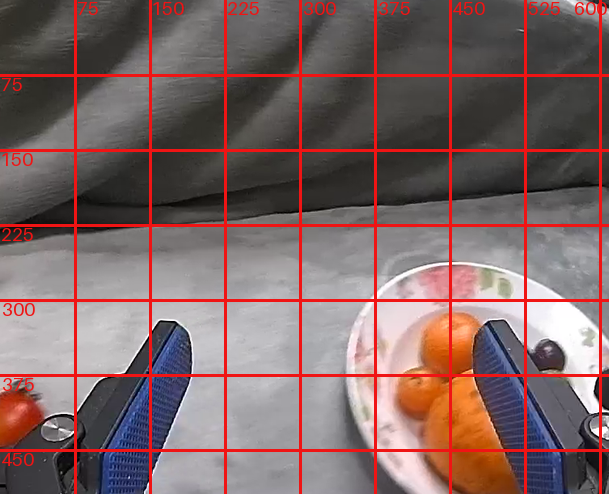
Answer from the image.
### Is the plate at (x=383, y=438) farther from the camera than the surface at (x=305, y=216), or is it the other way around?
the surface at (x=305, y=216)

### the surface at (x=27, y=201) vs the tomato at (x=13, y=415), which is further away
the surface at (x=27, y=201)

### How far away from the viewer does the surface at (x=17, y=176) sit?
around 25.8 cm

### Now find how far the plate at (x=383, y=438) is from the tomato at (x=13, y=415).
around 16.8 cm

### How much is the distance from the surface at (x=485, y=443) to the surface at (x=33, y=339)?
around 22.8 cm

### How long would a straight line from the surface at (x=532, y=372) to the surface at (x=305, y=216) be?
around 28.2 cm

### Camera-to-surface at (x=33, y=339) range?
around 23.8 cm

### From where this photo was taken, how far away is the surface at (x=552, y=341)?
around 27.5 cm

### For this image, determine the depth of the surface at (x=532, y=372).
around 9.0 cm

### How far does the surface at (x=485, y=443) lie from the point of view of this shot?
around 18.7 cm

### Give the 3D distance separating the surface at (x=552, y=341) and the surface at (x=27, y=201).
around 32.9 cm

